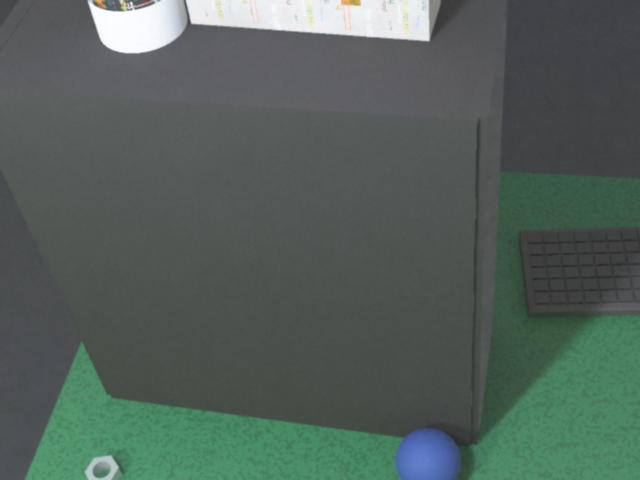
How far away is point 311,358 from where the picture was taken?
3.257 ft

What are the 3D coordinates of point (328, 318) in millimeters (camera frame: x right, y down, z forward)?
(8, 74, 936)

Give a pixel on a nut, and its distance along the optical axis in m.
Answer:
(103, 465), 1.075 m

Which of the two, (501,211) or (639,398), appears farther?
(501,211)

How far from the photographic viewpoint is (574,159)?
2316 millimetres

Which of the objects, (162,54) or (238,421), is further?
(238,421)

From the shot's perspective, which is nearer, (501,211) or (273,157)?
(273,157)

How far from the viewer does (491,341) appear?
3.749ft

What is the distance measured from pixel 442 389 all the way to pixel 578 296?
0.853ft

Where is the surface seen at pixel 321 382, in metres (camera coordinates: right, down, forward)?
(0.002, 0.148, 1.022)

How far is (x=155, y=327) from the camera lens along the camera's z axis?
1012 mm

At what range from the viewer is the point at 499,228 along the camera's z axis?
4.130ft

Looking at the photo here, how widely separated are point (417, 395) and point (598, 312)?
0.275 m

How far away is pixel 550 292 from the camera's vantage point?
116.4 centimetres

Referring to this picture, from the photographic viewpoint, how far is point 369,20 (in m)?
0.783

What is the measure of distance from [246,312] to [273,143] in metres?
0.234

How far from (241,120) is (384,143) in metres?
0.113

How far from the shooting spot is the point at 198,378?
3.508 ft
